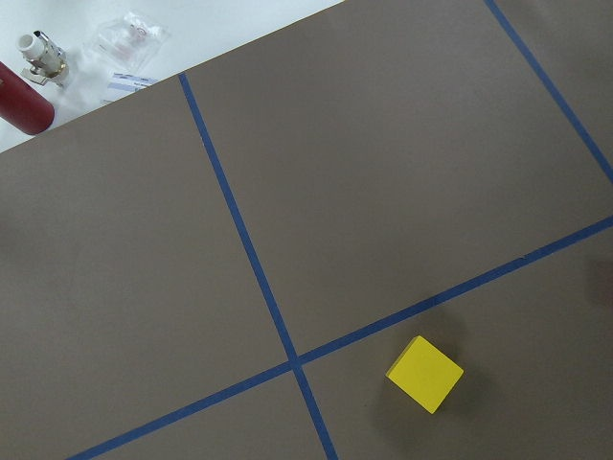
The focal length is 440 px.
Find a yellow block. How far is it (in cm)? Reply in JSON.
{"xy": [422, 371], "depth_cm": 41.4}
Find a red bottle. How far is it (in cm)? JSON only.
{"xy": [24, 107], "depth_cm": 67.3}
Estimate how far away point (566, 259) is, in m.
0.47
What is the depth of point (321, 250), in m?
0.50
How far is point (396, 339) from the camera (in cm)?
47.0
